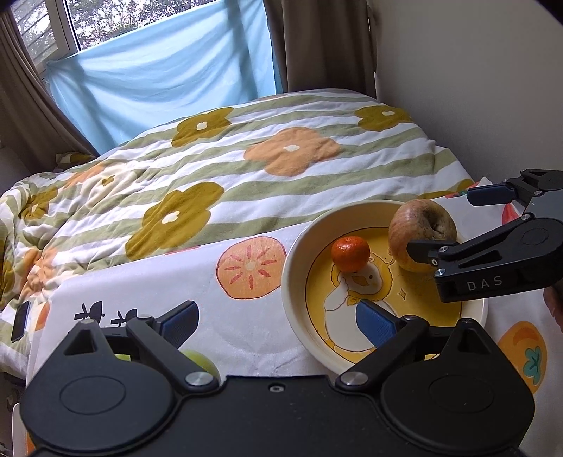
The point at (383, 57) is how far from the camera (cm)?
About 96.0 cm

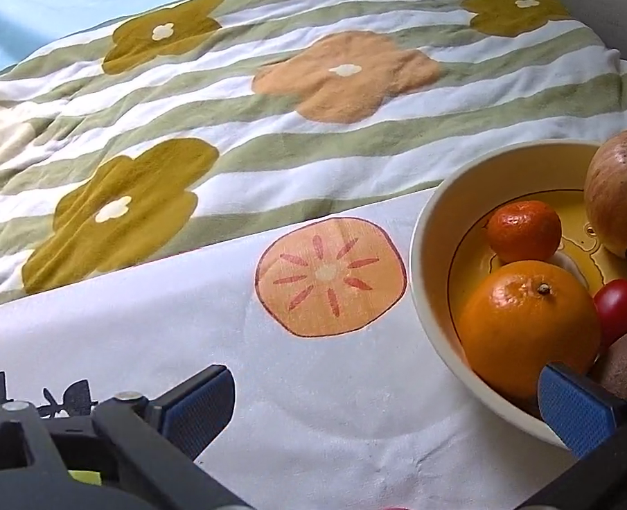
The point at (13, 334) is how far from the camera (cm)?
About 28.7 cm

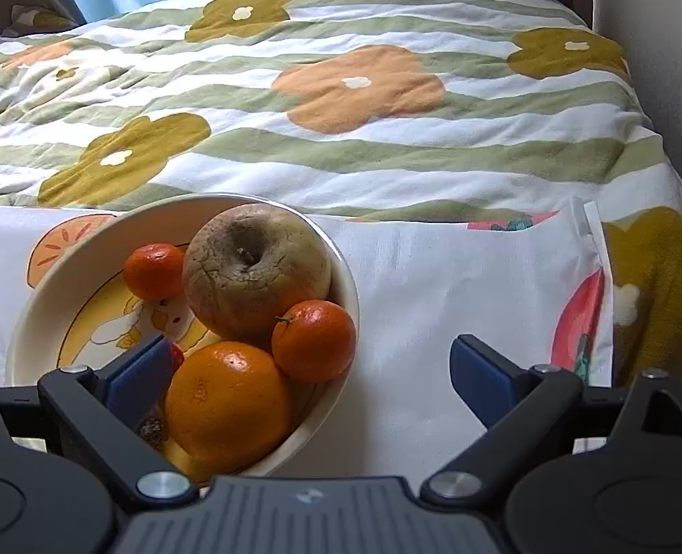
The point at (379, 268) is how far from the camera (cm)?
About 29.5 cm

